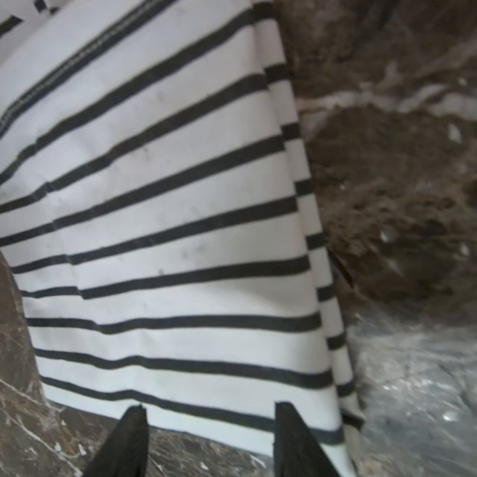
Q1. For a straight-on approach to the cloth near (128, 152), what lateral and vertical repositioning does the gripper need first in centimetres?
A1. left: 3.4 centimetres / up: 6.2 centimetres

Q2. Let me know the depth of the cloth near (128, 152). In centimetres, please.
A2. about 12.5 centimetres

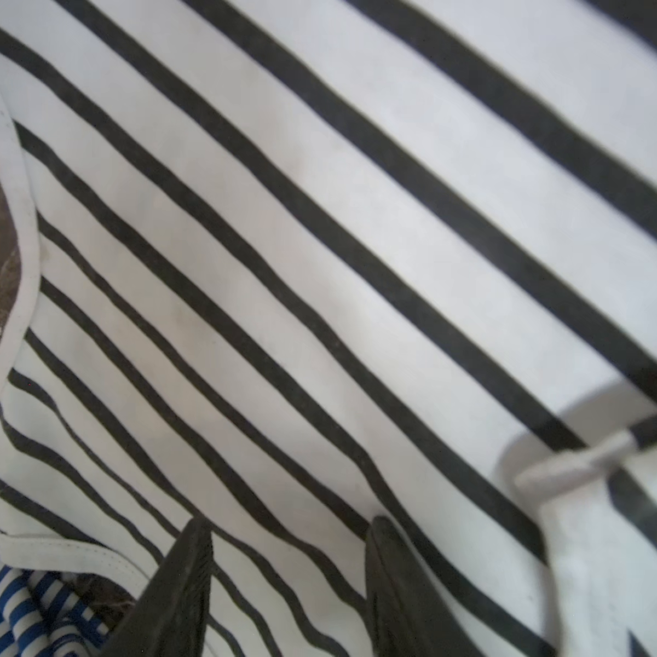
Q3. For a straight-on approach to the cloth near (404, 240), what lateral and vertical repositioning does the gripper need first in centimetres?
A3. right: 2.3 centimetres / up: 6.9 centimetres

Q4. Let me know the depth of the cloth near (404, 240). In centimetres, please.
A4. about 7.3 centimetres

